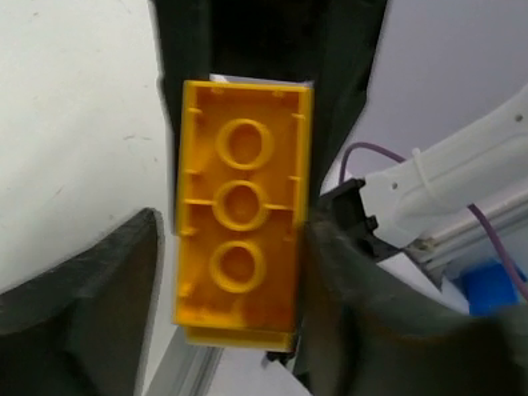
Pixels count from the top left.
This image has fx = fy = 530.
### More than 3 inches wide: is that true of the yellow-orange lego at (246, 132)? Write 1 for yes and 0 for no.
0

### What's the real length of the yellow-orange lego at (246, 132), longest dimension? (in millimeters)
70 millimeters

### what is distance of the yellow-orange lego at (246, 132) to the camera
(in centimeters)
14.0 centimeters

